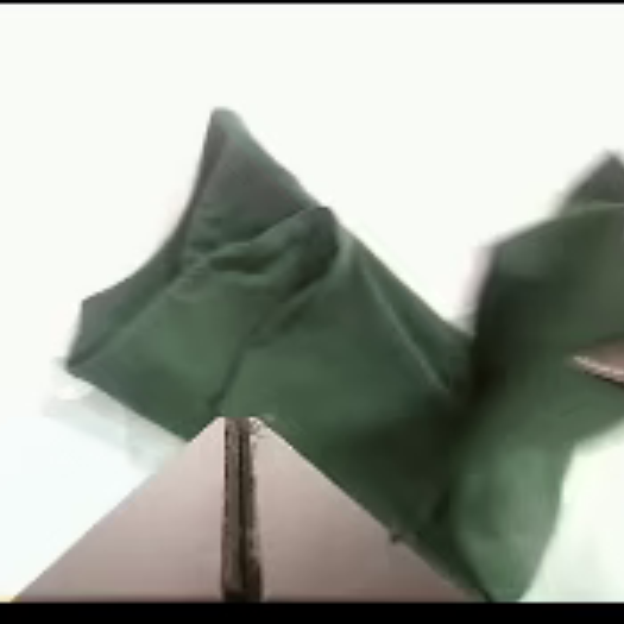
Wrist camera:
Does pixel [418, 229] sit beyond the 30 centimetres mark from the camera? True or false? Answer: true
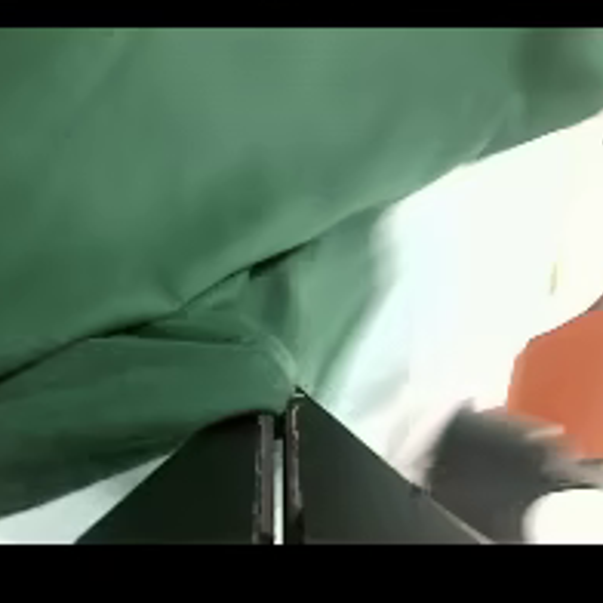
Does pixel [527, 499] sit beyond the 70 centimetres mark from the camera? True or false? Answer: false
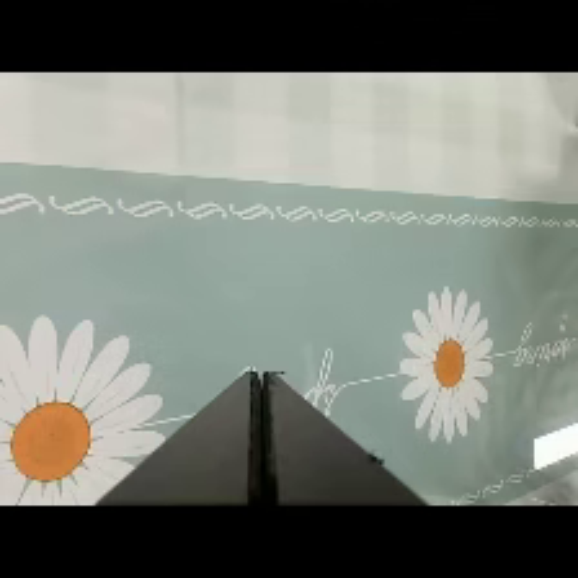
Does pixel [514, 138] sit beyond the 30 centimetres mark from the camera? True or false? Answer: true
